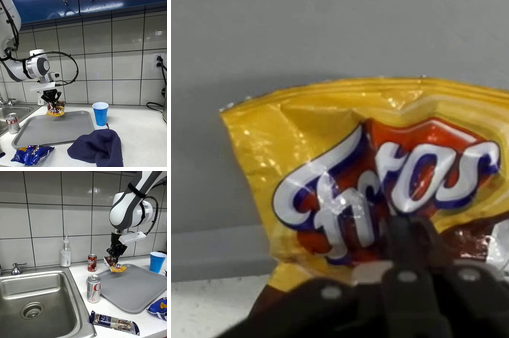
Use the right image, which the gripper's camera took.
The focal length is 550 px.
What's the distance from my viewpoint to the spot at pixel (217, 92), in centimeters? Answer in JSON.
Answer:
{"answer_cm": 24.8}
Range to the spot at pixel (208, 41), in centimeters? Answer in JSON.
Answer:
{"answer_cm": 23.8}
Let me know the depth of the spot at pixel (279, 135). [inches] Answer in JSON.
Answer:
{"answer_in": 7.0}
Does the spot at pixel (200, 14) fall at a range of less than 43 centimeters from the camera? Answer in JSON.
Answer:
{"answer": true}
